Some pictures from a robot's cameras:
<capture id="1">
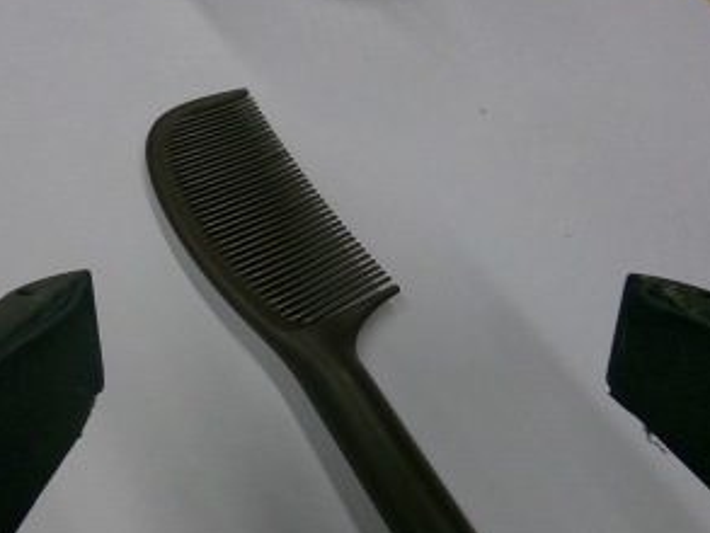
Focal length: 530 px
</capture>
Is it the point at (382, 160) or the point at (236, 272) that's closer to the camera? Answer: point at (236, 272)
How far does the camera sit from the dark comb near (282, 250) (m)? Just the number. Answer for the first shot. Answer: 0.172
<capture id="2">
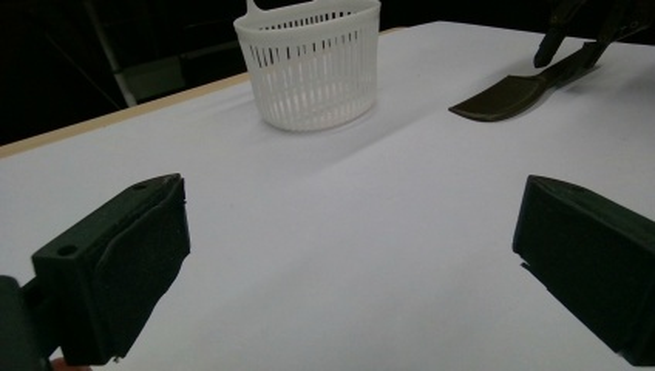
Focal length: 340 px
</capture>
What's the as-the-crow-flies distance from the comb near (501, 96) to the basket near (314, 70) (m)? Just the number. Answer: 0.196
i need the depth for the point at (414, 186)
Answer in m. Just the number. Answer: 0.243
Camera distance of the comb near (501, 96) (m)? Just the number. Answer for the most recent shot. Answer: 0.339
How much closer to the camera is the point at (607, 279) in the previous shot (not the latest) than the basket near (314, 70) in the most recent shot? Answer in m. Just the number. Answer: 0.087
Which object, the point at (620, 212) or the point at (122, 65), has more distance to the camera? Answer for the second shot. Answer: point at (122, 65)
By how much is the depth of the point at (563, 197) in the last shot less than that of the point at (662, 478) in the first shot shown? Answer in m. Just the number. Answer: 0.093
